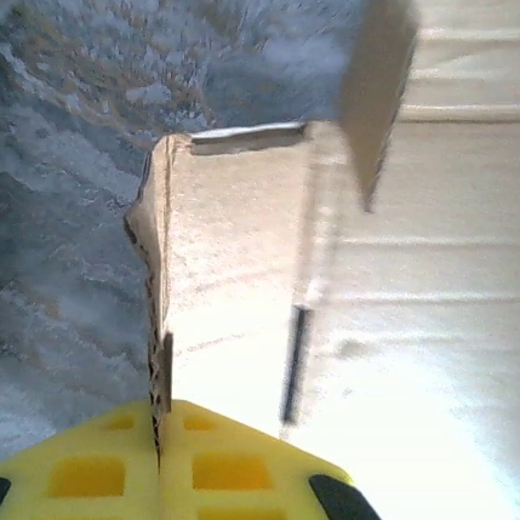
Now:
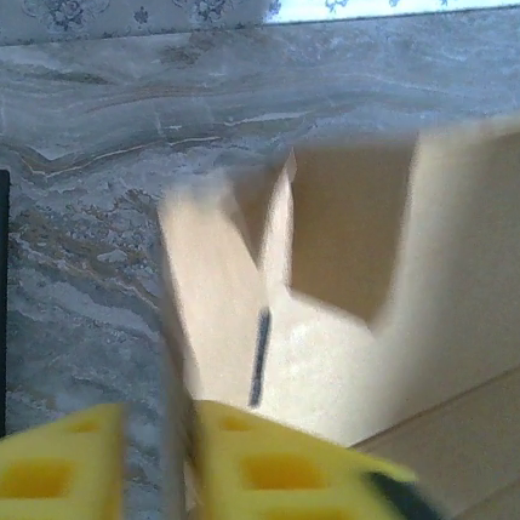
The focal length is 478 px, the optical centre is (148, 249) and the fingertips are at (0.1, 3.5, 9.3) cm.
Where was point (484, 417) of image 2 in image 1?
out of view
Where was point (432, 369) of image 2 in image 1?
out of view
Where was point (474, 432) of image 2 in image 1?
out of view
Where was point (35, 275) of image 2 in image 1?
[33, 118]
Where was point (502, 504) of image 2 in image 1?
out of view
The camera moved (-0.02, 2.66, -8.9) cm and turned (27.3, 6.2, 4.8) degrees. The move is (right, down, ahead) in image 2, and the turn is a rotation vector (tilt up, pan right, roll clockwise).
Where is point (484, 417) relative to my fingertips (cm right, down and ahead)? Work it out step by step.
Same point in image 1: out of view, so can't triangulate
Estimated depth ~ 22.1 cm
Right of the camera ~ 15.8 cm
Down from the camera ~ 7.9 cm
From the fingertips = (right, down, depth) - fingertips = (15.8, 7.9, 22.1) - (0.1, 3.5, 9.3) = (15.7, 4.4, 12.8) cm
Between the fingers? no
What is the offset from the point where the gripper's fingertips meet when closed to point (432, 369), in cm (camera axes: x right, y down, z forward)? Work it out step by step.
Same point in image 1: out of view, so can't triangulate
Estimated depth ~ 21.2 cm
Right of the camera = (x - centre x) * depth / focal length = (432 - 148) * 21.2 / 478 = 12.6 cm
Down from the camera = (y - centre y) * depth / focal length = (369 - 249) * 21.2 / 478 = 5.3 cm
From the fingertips = (right, down, depth) - fingertips = (12.6, 5.3, 21.2) - (0.1, 3.5, 9.3) = (12.5, 1.8, 11.9) cm
Between the fingers? no
